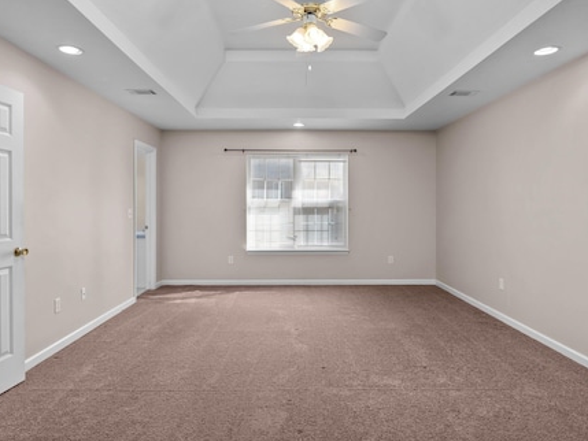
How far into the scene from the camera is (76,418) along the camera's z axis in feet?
8.03

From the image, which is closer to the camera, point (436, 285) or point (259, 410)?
point (259, 410)

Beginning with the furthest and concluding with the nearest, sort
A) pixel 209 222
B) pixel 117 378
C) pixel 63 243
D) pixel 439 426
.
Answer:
pixel 209 222, pixel 63 243, pixel 117 378, pixel 439 426

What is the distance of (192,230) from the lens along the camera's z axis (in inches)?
247

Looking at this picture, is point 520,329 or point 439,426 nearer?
point 439,426

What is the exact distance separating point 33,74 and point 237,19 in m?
1.93

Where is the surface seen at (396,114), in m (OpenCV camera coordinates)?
(1.39, -1.44, 5.30)

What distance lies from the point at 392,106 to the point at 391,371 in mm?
3488

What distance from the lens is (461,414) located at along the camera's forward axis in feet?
8.13

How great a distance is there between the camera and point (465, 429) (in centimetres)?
232

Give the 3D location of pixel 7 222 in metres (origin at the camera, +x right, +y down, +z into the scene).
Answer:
(-1.97, 0.01, 2.73)

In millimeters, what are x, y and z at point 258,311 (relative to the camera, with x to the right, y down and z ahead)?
(-427, 1081, 4811)

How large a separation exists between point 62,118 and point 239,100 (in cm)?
225

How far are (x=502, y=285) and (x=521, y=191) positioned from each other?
1.10 m

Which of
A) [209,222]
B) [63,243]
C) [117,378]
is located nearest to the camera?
[117,378]

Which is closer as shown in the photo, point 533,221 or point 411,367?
point 411,367

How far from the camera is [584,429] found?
7.63 feet

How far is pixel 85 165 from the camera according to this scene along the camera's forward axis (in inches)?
156

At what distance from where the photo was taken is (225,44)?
180 inches

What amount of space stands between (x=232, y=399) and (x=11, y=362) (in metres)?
1.58

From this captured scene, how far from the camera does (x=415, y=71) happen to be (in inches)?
171

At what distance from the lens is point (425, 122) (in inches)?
221

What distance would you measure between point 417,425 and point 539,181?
264cm
